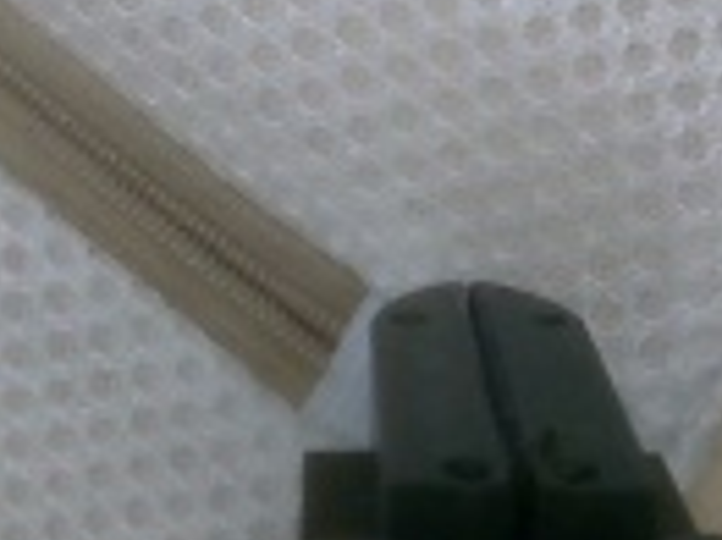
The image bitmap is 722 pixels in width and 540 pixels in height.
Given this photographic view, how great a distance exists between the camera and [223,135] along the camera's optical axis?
0.355 feet

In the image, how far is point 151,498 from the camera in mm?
94

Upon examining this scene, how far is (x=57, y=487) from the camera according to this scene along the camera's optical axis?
96 mm

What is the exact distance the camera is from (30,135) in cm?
11.2

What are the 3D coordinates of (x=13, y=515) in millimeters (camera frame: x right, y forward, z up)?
(-28, 96, -20)

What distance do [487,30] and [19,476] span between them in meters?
0.06

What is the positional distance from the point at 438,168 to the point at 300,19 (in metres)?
0.02

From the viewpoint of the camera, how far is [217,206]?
0.11m

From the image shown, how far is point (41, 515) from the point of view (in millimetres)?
95

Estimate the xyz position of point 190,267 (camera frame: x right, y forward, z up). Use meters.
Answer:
(-0.014, 0.098, 0.000)

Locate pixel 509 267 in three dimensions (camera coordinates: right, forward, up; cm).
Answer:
(1.3, 10.2, 0.0)

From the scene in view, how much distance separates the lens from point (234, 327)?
3.73 inches

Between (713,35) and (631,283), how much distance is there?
22 mm

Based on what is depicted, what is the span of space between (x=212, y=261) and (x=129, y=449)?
16 millimetres

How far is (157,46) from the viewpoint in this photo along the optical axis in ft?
0.36

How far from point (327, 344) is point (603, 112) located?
0.03 meters

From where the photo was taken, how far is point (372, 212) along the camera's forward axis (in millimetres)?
103
